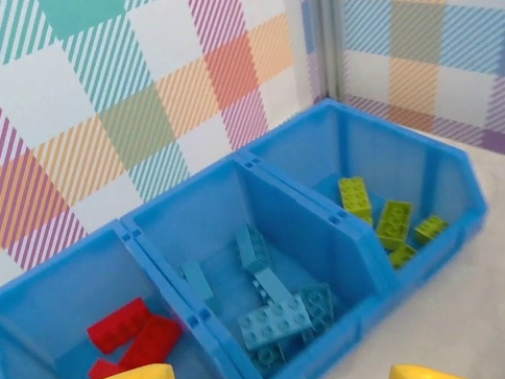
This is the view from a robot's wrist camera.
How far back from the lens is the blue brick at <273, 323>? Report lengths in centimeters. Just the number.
38.3
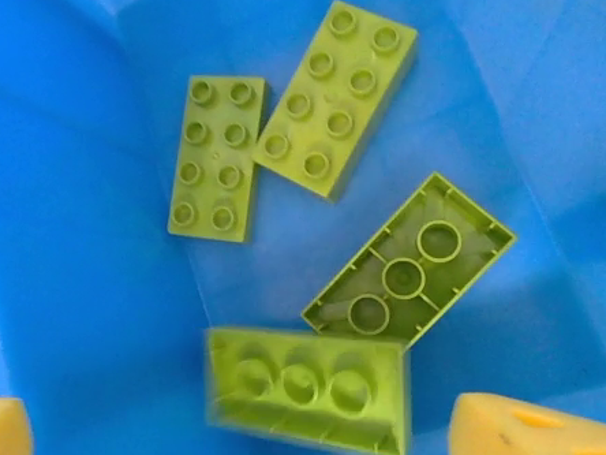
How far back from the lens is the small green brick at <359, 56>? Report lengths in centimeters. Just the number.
18.5
